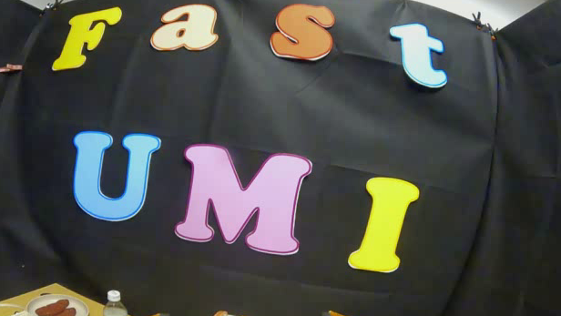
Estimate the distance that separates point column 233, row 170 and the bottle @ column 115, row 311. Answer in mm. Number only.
507
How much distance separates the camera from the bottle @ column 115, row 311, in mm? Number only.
496
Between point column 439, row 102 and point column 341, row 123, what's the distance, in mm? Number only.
329
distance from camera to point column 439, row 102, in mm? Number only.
807
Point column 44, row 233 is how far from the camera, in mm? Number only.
809
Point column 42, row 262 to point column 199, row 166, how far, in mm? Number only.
796
